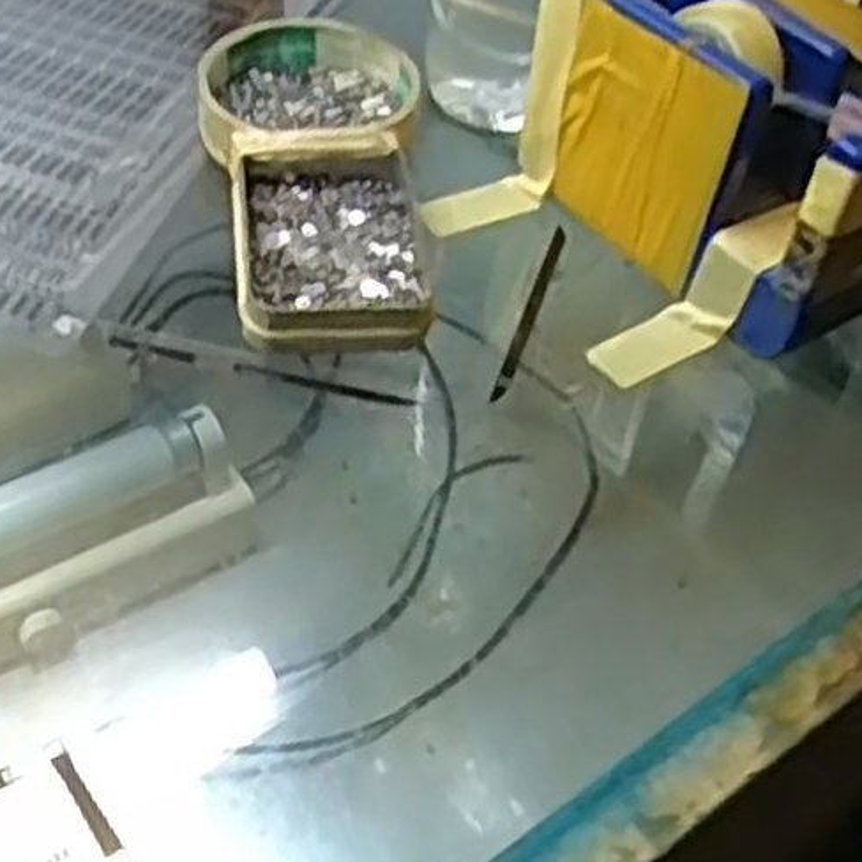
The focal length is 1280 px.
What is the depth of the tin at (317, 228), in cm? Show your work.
Opposite edges: (330, 139), (330, 350)
Physical span: about 7.2 cm
Span in the image = 350 - 139 = 211 px
Distance = focal length * physical span / span in the image = 1280 * 7.2 / 211 = 43.7 cm
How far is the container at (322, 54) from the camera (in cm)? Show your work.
Opposite edges: (196, 104), (420, 73)
Physical span: about 8.6 cm
Span in the image = sqrt((420 - 196)^2 + (104 - 73)^2) = 226 px
Distance = focal length * physical span / span in the image = 1280 * 8.6 / 226 = 48.7 cm
